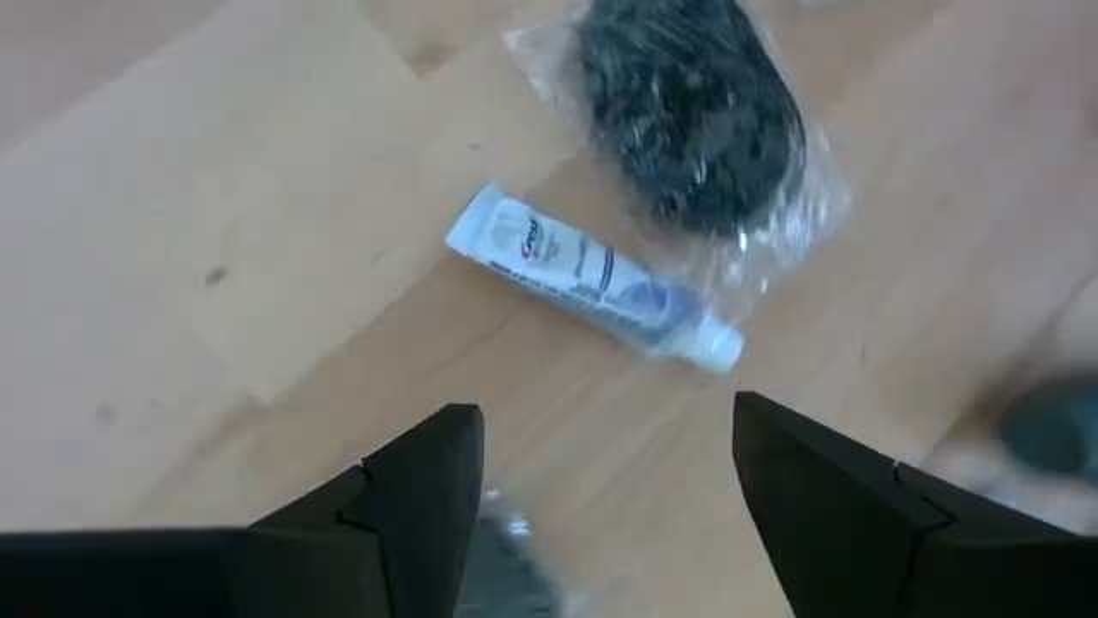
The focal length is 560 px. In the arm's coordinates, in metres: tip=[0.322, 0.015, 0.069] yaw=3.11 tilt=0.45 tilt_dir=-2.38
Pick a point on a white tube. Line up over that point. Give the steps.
White tube: pixel (592, 282)
Spot straight below the gripper: (510, 366)
Offset right in the picture ~ 0.018 m
Offset up in the picture ~ 0.028 m
Picture right, in the arm's axes = (cos(yaw), sin(yaw)) = (cos(3.11), sin(3.11)) = (-1.000, 0.032)
Picture up, in the arm's axes = (-sin(yaw), cos(yaw)) = (-0.032, -1.000)
Move = offset right * picture right + offset up * picture up = 0.018 * (-1.000, 0.032) + 0.028 * (-0.032, -1.000) = (-0.019, -0.027) m
Target = tip + move = (0.322, 0.015) + (-0.019, -0.027) = (0.303, -0.012) m
Distance to move = sqrt((-0.019)**2 + (-0.027)**2) = 0.033 m
Lined up already (within 0.02 m)? 0.033 >= 0.02, so no
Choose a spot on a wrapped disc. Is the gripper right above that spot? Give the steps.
Wrapped disc: pixel (693, 103)
Spot straight below the gripper: (510, 366)
Offset right in the picture ~ 0.063 m
Offset up in the picture ~ 0.090 m
Picture right, in the arm's axes = (cos(yaw), sin(yaw)) = (cos(3.11), sin(3.11)) = (-1.000, 0.032)
Picture up, in the arm's axes = (-sin(yaw), cos(yaw)) = (-0.032, -1.000)
Move = offset right * picture right + offset up * picture up = 0.063 * (-1.000, 0.032) + 0.090 * (-0.032, -1.000) = (-0.066, -0.088) m
Target = tip + move = (0.322, 0.015) + (-0.066, -0.088) = (0.256, -0.073) m
Distance to move = sqrt((-0.066)**2 + (-0.088)**2) = 0.110 m
Lined up (within 0.02 m)? 0.110 >= 0.02, so no
